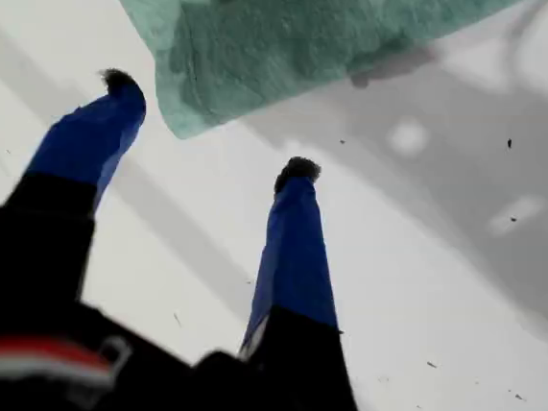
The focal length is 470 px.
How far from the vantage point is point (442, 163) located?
0.17m

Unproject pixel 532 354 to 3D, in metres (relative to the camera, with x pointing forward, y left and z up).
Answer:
(0.195, -0.106, -0.062)

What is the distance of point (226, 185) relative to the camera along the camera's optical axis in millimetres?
221

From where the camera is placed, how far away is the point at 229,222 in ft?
0.77

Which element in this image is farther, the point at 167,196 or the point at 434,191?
the point at 167,196

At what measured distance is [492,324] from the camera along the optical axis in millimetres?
195

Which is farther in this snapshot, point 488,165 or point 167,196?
point 167,196

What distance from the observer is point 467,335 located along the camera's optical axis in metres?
0.20

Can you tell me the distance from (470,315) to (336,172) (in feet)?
0.27

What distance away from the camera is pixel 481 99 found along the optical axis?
0.15 metres

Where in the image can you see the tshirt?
(339, 35)

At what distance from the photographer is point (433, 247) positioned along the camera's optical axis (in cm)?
18.8

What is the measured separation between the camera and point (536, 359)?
195 millimetres

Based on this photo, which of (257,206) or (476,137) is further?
(257,206)

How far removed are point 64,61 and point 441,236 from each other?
183mm

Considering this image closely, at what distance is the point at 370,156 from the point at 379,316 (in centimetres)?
8.6

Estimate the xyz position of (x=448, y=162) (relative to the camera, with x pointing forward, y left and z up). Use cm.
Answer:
(16.7, -6.2, 1.5)

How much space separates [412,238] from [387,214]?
0.01m
